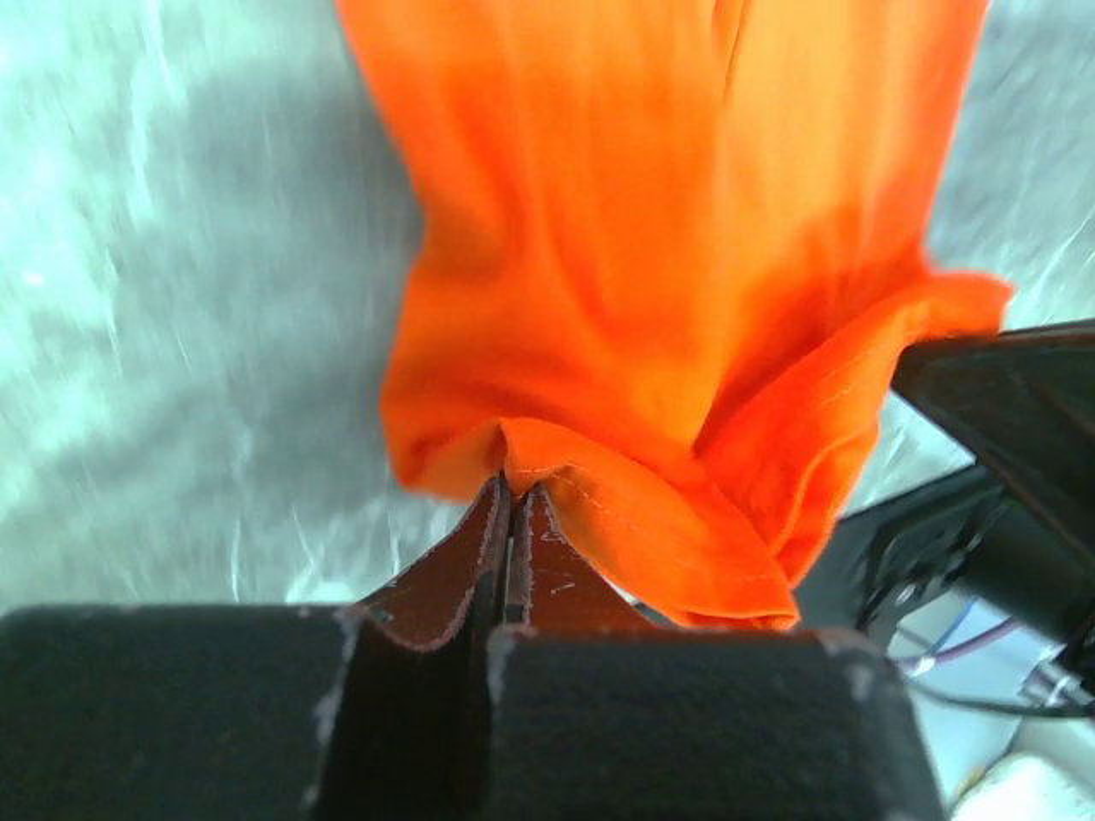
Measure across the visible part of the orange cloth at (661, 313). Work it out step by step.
Actual size ≈ 15.5 cm
Edges: (402, 313), (1001, 313)
Size in pixels = 1001 − 402 = 599 px
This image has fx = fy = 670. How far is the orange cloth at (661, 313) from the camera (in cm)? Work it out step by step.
Depth = focal length × actual size ÷ size in pixels = 670 × 15.5 ÷ 599 = 17.3 cm
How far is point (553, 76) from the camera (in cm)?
15.2
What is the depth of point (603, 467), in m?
0.151
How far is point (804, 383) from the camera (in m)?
0.183
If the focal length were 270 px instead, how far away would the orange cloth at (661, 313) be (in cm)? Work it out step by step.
Depth = focal length × actual size ÷ size in pixels = 270 × 15.5 ÷ 599 = 7.0 cm
